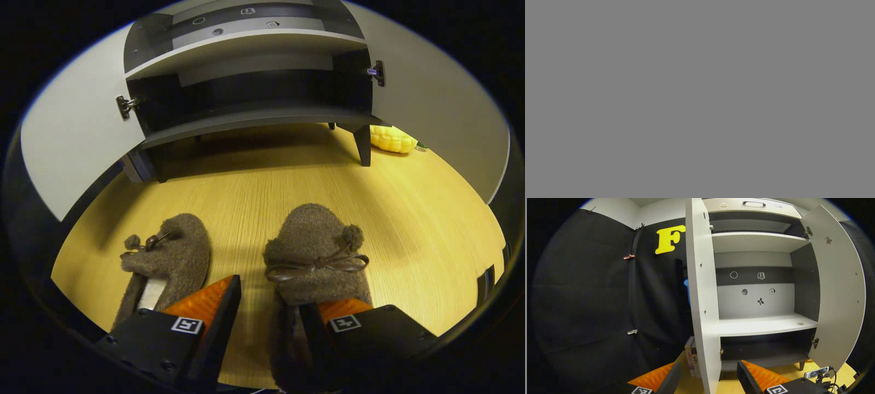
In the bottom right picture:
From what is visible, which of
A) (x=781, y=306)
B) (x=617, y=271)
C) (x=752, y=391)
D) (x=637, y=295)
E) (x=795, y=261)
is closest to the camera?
(x=752, y=391)

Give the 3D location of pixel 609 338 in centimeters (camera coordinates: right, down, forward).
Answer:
(-66.8, 32.4, 62.5)

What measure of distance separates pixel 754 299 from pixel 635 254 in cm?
111.9

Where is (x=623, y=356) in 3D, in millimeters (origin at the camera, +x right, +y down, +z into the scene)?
(-626, 513, 680)

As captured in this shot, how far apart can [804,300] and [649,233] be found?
4.792 ft

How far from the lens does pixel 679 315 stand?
1.016 m

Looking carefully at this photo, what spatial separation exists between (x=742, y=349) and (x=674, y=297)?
703 mm

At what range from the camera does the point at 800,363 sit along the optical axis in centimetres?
37.2

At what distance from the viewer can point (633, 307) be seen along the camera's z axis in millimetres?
930

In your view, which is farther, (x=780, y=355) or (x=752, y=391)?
(x=780, y=355)

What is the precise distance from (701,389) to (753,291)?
2.267 ft

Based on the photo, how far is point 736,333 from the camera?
1.448ft

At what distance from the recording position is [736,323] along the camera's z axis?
55.6 centimetres

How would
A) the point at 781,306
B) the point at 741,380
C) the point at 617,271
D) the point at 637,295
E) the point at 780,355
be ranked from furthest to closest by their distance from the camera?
the point at 637,295
the point at 617,271
the point at 781,306
the point at 780,355
the point at 741,380

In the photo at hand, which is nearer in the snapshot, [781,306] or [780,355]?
[780,355]

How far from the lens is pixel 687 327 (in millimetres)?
1018

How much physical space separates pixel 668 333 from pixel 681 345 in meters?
0.180

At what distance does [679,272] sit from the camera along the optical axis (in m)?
0.997

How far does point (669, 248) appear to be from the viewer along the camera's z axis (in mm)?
993

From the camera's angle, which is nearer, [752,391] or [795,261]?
[752,391]

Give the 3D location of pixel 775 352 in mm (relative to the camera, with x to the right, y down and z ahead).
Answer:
(395, 333, 472)

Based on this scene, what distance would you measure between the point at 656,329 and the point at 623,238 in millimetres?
1072

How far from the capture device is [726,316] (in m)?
0.725
